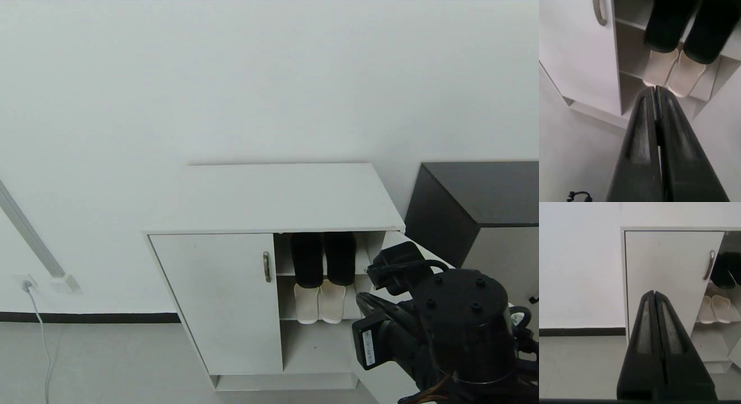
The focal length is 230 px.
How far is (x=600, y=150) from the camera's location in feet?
2.863

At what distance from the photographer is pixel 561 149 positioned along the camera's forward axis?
87.8 cm

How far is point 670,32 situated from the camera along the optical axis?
47.5cm

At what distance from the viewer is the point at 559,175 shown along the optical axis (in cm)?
84.8

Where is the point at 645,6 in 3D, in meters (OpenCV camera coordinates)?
(0.012, -0.214, 0.513)

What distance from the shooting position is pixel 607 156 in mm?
864

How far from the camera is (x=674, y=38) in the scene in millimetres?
475

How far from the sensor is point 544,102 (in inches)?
37.51

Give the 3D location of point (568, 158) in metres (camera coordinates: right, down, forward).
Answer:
(-0.278, 0.222, 0.864)

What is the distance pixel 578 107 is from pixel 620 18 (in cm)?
53.5

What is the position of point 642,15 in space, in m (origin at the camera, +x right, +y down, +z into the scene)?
(0.004, -0.190, 0.503)

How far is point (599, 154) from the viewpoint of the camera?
868 millimetres

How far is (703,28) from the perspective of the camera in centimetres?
46.9
